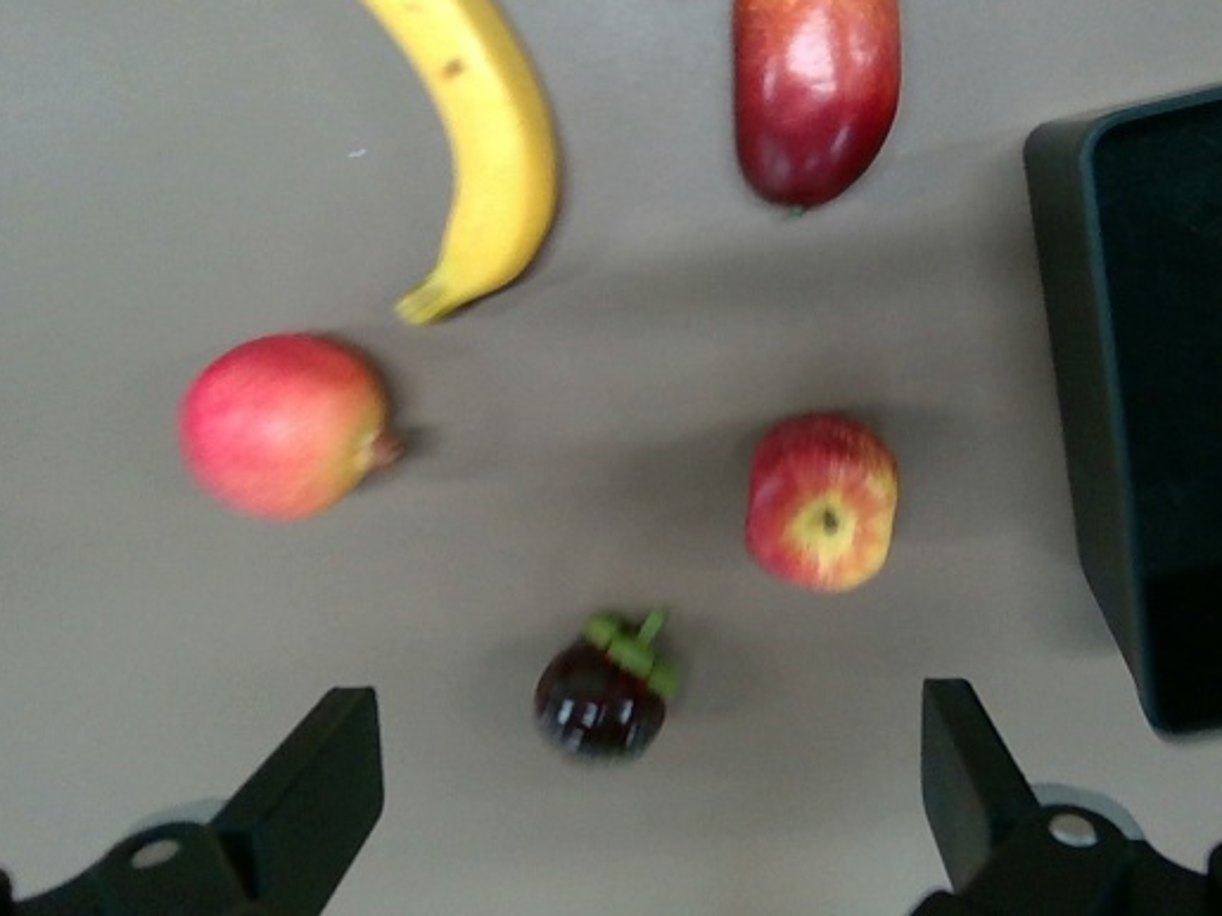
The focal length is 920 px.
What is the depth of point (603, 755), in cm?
42.2
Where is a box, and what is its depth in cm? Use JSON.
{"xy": [1083, 395], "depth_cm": 35.6}
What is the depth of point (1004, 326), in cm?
40.8
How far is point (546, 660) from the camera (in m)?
0.465
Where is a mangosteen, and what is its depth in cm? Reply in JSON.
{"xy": [601, 694], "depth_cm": 41.2}
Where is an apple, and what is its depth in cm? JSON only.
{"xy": [819, 501], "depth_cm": 37.0}
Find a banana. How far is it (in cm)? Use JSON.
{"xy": [437, 74], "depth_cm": 35.2}
